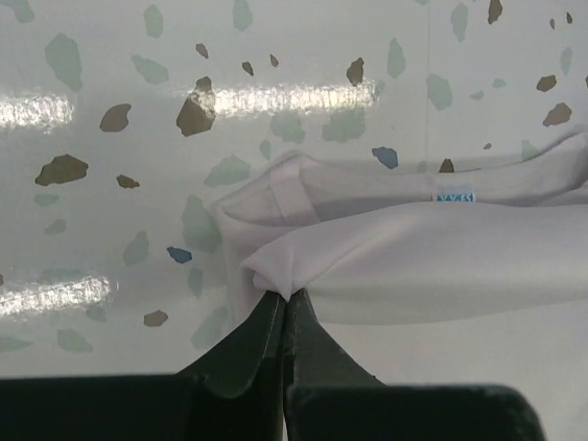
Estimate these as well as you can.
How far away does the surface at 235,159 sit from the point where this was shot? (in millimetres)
180 mm
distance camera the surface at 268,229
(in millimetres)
187 mm
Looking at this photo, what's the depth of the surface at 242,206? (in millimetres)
185 mm
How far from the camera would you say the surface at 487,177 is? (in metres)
0.219 m
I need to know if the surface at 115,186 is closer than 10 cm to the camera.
no
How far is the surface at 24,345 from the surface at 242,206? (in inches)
4.3 in
